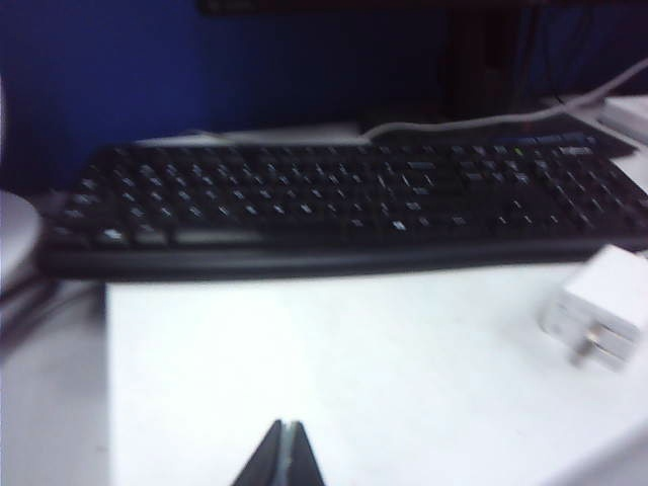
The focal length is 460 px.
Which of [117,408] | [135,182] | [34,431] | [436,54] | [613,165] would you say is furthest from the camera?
[436,54]

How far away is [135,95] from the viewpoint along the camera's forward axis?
0.479 m

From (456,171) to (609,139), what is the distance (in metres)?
0.250

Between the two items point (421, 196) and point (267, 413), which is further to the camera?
point (421, 196)

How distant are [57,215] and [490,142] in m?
0.341

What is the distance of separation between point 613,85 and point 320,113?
45.4cm

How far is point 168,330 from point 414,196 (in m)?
0.190

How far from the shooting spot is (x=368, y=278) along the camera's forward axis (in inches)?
11.69

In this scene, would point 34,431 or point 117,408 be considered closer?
point 117,408

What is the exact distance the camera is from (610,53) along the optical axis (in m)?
0.667

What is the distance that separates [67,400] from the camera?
280 millimetres

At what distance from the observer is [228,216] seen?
0.310m

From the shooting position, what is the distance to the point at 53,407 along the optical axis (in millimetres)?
275

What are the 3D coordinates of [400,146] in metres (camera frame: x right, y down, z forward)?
(0.057, -0.083, 0.388)

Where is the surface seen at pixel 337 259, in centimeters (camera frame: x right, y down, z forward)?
(0.3, 1.0, 29.4)

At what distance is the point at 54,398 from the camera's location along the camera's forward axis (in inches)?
11.05

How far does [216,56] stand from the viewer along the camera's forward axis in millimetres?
485

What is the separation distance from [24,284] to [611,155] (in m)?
0.523

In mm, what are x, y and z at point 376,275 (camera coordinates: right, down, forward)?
(28, 21, 300)

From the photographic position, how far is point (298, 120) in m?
0.552

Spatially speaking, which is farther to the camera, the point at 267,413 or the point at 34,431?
the point at 34,431

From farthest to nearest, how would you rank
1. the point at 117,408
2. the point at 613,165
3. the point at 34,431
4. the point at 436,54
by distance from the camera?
the point at 436,54 → the point at 613,165 → the point at 34,431 → the point at 117,408

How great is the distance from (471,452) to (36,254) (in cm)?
26.9
